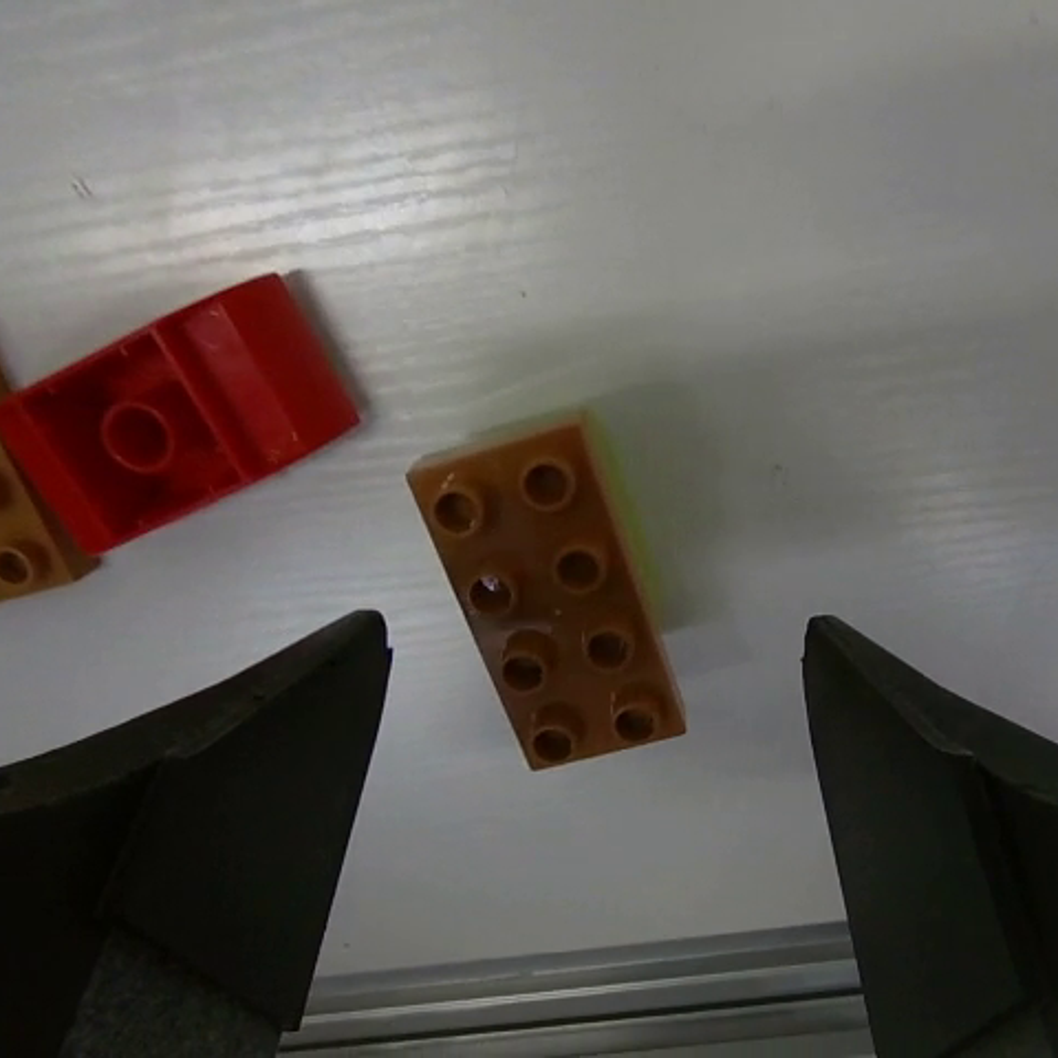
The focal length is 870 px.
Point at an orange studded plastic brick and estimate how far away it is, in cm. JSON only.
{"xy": [521, 516], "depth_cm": 14.1}
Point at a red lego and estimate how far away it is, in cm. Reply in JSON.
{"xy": [212, 397], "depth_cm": 14.8}
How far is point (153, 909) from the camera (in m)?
0.078
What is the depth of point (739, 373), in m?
0.163
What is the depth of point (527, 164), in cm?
15.1
